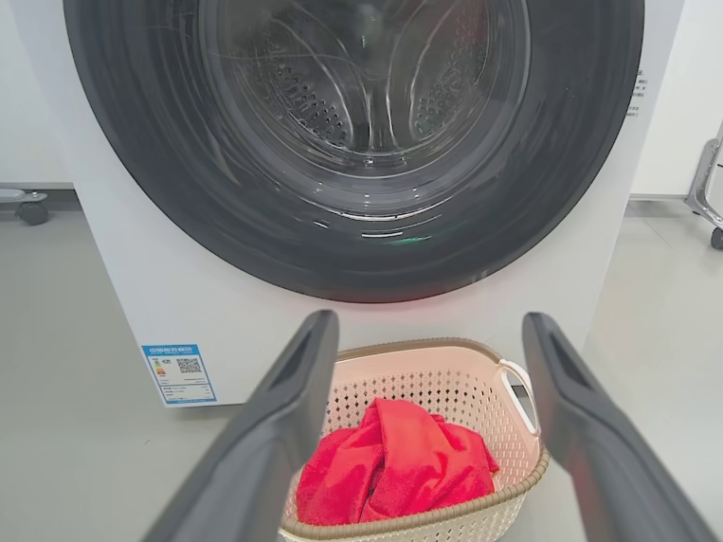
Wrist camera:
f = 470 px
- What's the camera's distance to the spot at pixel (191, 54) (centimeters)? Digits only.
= 40.6
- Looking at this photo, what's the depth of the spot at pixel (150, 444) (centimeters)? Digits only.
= 62.4
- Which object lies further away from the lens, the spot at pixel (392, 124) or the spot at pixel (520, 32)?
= spot at pixel (392, 124)
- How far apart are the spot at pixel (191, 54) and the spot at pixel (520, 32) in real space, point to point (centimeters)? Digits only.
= 28.3
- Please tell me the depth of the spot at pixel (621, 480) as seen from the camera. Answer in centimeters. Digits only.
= 5.8
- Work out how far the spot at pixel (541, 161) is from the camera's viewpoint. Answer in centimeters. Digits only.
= 40.6
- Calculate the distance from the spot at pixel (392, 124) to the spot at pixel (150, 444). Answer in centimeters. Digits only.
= 48.6
